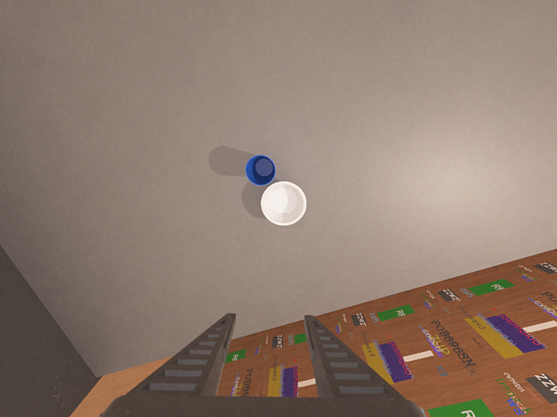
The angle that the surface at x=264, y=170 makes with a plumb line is 90 deg.
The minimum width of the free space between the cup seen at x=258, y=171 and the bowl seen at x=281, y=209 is 1.0 centimeters.
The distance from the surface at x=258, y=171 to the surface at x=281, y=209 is 8.7 centimeters.
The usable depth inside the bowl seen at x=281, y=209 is 2.7 centimeters.
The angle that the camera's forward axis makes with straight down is 15 deg.
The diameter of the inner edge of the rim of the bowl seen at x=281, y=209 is 7.3 centimeters.
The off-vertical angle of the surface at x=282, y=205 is 90 deg.
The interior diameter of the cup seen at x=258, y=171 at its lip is 4.8 centimeters.
